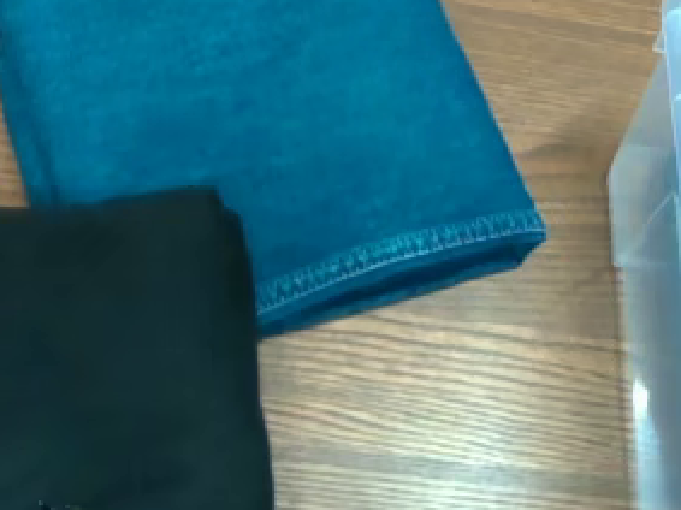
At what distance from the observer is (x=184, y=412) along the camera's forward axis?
0.311 meters

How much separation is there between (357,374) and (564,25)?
0.262m

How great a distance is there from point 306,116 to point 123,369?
14.7 centimetres

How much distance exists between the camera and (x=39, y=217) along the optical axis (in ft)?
1.104

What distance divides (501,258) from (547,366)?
6.1 centimetres

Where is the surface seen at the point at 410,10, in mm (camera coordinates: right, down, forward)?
(38, -130, 417)

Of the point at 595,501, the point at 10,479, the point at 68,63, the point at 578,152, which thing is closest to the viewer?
the point at 10,479

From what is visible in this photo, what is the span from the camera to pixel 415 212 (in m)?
0.371

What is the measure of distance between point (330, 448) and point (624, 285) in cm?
17.9

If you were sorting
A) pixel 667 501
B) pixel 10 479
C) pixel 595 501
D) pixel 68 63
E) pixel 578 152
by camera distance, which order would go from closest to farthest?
pixel 10 479, pixel 667 501, pixel 595 501, pixel 68 63, pixel 578 152

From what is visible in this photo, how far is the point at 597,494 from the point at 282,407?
159mm

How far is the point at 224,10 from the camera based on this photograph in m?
0.407

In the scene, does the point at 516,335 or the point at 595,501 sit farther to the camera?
the point at 516,335

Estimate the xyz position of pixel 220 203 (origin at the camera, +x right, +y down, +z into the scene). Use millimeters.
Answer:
(-49, -22, 342)

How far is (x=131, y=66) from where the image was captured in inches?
15.71

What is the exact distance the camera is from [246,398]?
1.052ft

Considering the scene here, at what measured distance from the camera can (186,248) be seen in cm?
32.9

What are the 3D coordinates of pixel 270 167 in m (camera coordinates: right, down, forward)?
(-0.031, -0.041, 0.378)

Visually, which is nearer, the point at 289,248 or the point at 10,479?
the point at 10,479

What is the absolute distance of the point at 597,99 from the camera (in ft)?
1.513

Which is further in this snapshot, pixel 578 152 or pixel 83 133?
pixel 578 152

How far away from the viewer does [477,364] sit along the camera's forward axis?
393 mm

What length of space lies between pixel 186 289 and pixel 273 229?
0.196ft
